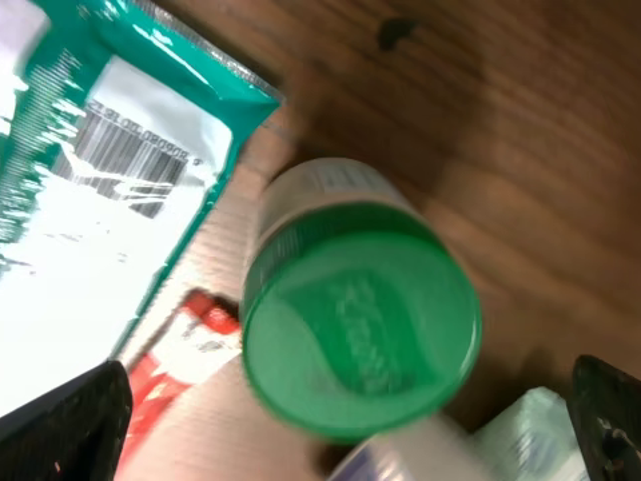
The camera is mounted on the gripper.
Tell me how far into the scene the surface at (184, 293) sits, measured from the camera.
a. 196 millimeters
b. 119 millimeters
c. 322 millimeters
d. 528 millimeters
a
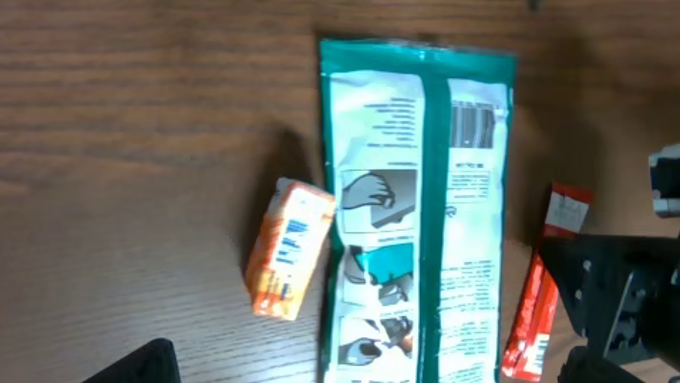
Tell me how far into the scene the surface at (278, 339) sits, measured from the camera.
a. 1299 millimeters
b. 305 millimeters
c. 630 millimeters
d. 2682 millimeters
b
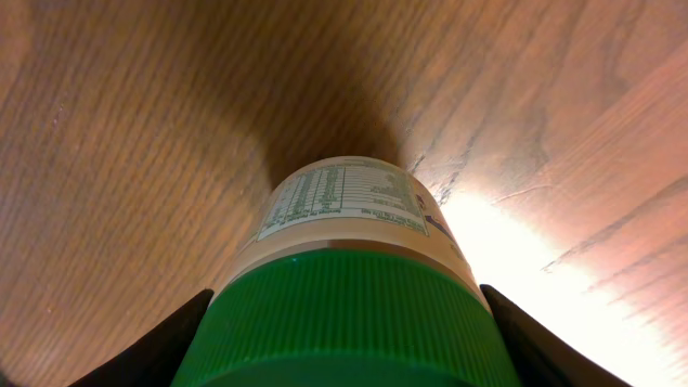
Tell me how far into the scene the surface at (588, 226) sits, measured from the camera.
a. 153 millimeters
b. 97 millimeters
a
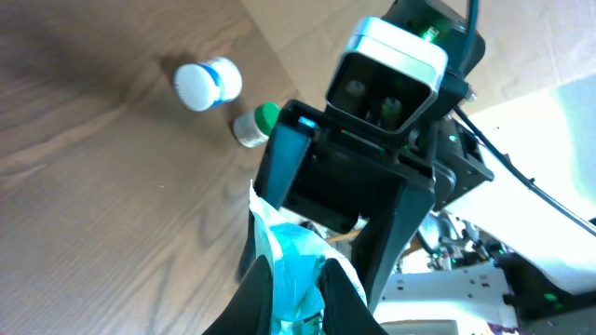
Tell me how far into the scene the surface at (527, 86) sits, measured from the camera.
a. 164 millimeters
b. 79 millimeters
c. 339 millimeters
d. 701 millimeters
d
